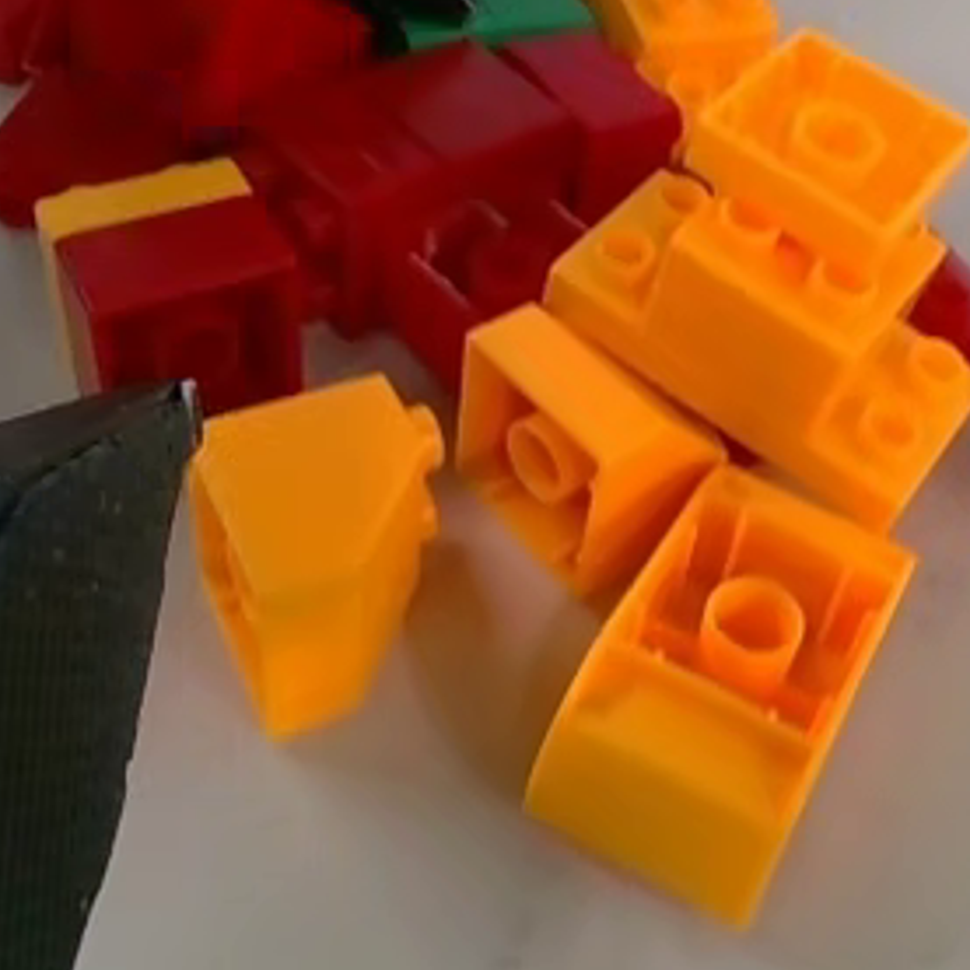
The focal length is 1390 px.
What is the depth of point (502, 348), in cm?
19.4
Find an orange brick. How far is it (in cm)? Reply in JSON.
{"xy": [681, 761], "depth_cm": 15.8}
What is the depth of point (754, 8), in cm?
27.0
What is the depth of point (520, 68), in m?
0.24
